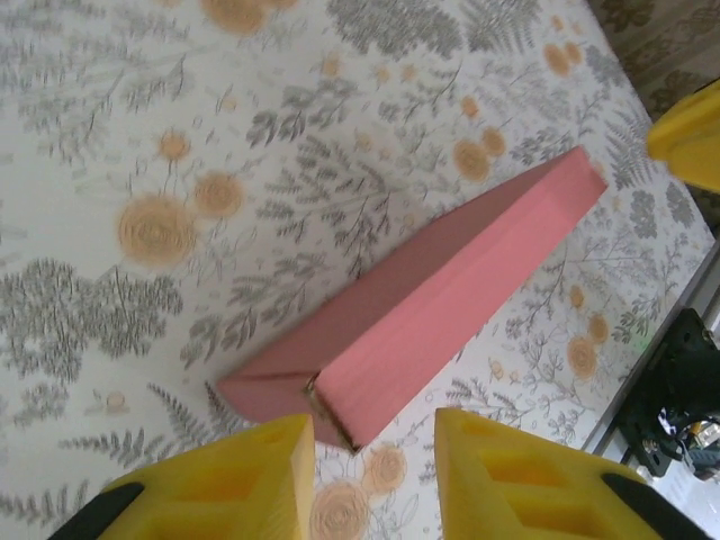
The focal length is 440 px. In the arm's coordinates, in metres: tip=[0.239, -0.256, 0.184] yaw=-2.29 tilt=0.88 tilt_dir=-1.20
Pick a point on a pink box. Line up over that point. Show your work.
Pink box: at (361, 357)
Going straight down, the gripper lands at: (216, 418)
Offset right in the picture ≈ 0.017 m
Offset up in the picture ≈ 0.020 m
Picture right, in the arm's axes = (cos(yaw), sin(yaw)) = (cos(-2.29), sin(-2.29)) = (-0.659, -0.752)
Picture up, in the arm's axes = (-sin(yaw), cos(yaw)) = (0.752, -0.659)
Move = offset right × picture right + offset up × picture up = 0.017 × (-0.659, -0.752) + 0.020 × (0.752, -0.659) = (0.004, -0.026) m
New position = tip + move = (0.239, -0.256) + (0.004, -0.026) = (0.243, -0.282) m
Length of the move = √(0.004² + (-0.026)²) = 0.026 m
Lined up to begin with (within 0.02 m)? 0.026 ≥ 0.02, so no
